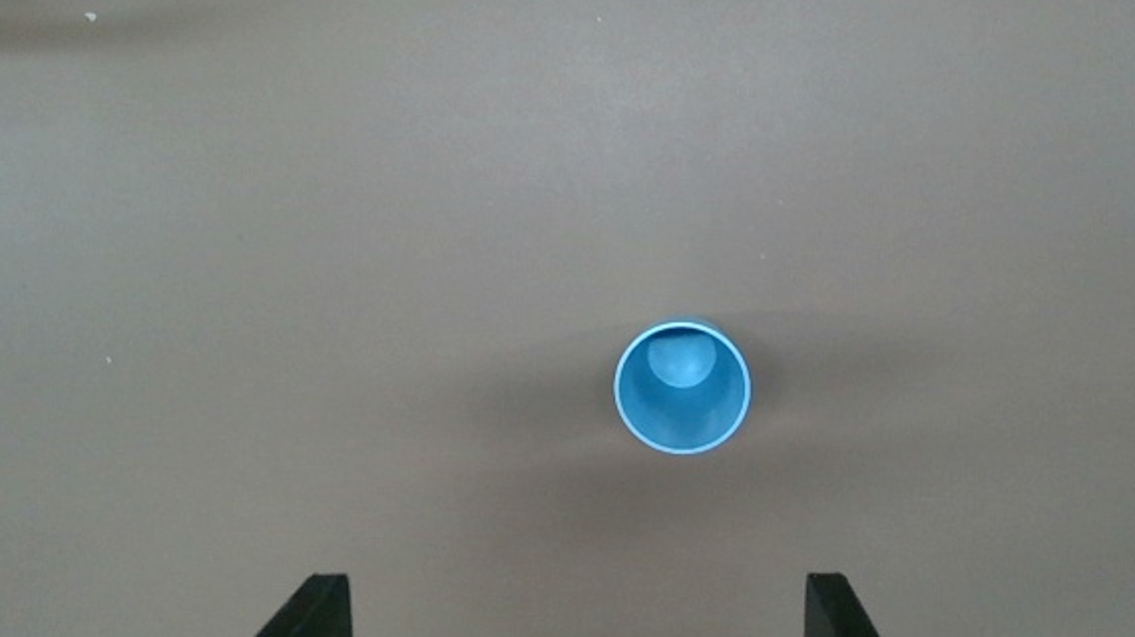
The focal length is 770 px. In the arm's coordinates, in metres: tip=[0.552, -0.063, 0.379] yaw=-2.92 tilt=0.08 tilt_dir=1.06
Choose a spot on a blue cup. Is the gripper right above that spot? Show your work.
Blue cup: pixel (683, 381)
Spot straight below the gripper: (638, 336)
Offset right in the image: about 0.027 m
Offset up in the image: about -0.052 m
Image right, in the arm's axes = (cos(yaw), sin(yaw)) = (cos(-2.92), sin(-2.92)) = (-0.976, -0.220)
Image up, in the arm's axes = (-sin(yaw), cos(yaw)) = (0.220, -0.976)
Move = offset right * image right + offset up * image up = 0.027 * (-0.976, -0.220) + (-0.052) * (0.220, -0.976) = (-0.038, 0.045) m
Goal = tip + move = (0.552, -0.063) + (-0.038, 0.045) = (0.514, -0.018) m
Distance to move = sqrt((-0.038)^2 + 0.045^2) = 0.059 m
Lined up (within 0.02 m)? 0.059 >= 0.02, so no
